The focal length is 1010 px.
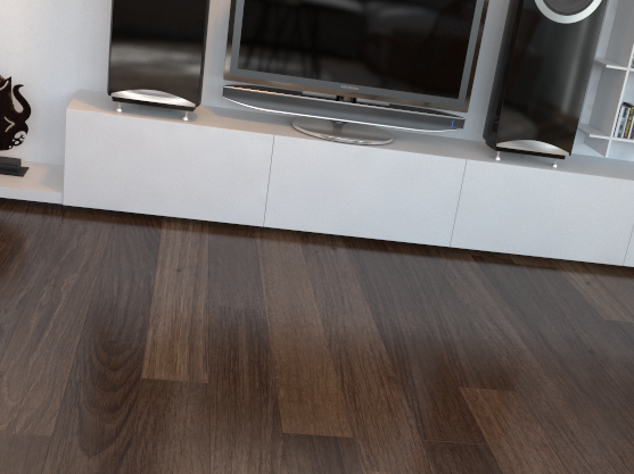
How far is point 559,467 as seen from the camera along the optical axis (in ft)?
6.80

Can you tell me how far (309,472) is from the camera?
192 centimetres

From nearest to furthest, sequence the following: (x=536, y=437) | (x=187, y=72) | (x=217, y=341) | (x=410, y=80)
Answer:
(x=536, y=437) < (x=217, y=341) < (x=187, y=72) < (x=410, y=80)

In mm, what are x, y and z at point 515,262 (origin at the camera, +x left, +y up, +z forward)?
(-688, -86, 3483)

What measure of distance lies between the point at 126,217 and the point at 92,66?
0.56m

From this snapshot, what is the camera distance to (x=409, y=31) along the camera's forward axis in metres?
3.40

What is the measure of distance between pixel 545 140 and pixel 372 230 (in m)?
0.65

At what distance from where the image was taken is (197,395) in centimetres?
218

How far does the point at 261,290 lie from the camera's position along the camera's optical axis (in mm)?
2859

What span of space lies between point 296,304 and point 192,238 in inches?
22.7

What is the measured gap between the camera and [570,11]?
3290mm

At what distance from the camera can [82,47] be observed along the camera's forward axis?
3.50 m

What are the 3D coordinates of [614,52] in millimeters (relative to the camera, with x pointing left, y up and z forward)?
(-1046, 645, 3599)

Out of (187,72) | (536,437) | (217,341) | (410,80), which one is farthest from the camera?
(410,80)

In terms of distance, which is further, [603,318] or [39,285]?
[603,318]

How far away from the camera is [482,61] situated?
12.0 ft

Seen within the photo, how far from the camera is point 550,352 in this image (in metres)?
2.70

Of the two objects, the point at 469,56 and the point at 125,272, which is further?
the point at 469,56

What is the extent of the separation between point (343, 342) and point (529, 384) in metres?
0.49

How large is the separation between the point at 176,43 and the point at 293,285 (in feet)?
2.81

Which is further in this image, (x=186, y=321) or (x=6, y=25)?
(x=6, y=25)

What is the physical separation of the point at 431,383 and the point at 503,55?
1404mm

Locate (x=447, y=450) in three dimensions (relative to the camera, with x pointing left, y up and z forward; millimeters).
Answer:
(-276, -450, 2080)
